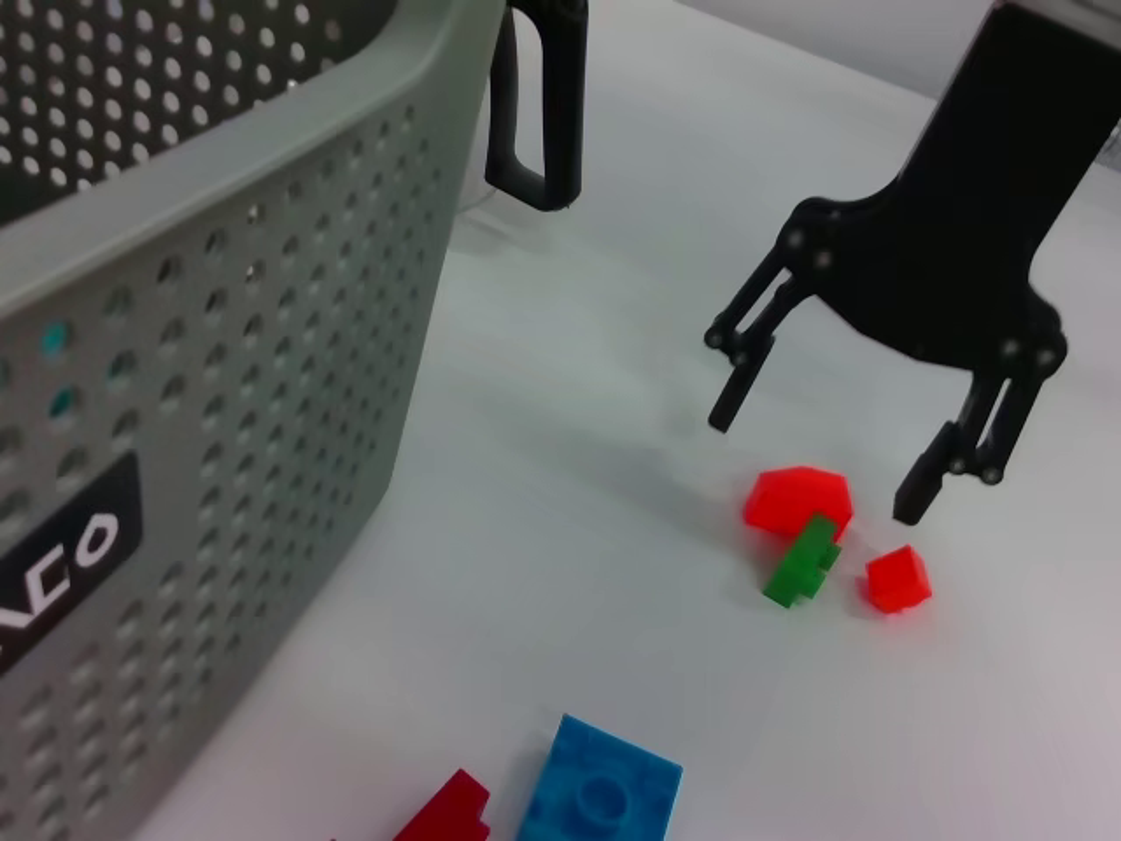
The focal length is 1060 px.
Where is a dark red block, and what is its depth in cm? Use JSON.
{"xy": [452, 813], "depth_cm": 23.3}
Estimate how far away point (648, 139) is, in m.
0.565
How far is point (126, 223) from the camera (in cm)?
11.9
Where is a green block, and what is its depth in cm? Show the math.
Pixel: (799, 577)
Edges: (789, 552), (826, 575)
Span in pixels = sqrt((826 - 789)^2 + (575 - 552)^2) = 44 px
Physical span: about 1.3 cm
Distance from the camera = focal length * physical span / span in pixels = 1060 * 1.3 / 44 = 31.3 cm
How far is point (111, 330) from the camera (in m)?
0.137
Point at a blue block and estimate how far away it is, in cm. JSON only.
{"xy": [605, 789], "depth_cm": 25.2}
